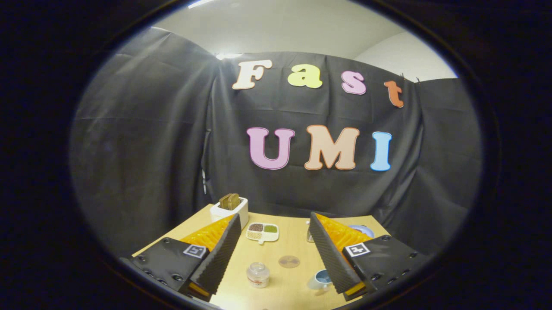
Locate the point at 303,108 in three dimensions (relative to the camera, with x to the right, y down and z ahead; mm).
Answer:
(148, -375, 824)

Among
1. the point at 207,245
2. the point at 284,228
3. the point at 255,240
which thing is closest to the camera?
the point at 207,245

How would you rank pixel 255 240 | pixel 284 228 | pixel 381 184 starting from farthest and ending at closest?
pixel 381 184
pixel 284 228
pixel 255 240

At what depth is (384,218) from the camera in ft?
2.559

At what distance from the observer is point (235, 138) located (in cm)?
90.1

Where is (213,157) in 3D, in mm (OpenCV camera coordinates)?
(-475, -24, 932)

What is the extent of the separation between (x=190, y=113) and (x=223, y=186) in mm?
640

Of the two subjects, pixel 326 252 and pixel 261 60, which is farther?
pixel 261 60

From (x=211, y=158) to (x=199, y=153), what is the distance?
97mm

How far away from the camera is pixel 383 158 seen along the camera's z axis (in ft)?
2.591

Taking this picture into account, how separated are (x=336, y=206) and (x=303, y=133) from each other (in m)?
0.601

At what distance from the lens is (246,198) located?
3.093 feet

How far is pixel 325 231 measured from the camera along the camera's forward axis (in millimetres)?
99

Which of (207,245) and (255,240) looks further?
(255,240)

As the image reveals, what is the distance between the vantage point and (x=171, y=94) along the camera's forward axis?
59.3cm

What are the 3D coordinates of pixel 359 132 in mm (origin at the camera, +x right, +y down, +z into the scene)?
(518, -208, 799)

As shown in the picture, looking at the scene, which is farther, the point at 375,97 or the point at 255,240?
the point at 375,97

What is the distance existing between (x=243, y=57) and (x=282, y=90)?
554 mm

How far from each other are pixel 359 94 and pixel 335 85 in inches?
7.44

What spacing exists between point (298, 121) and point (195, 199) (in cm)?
97.7

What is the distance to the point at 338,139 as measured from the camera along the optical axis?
0.818m

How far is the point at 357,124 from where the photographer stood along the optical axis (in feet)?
2.608

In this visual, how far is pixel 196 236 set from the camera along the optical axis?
8.4cm
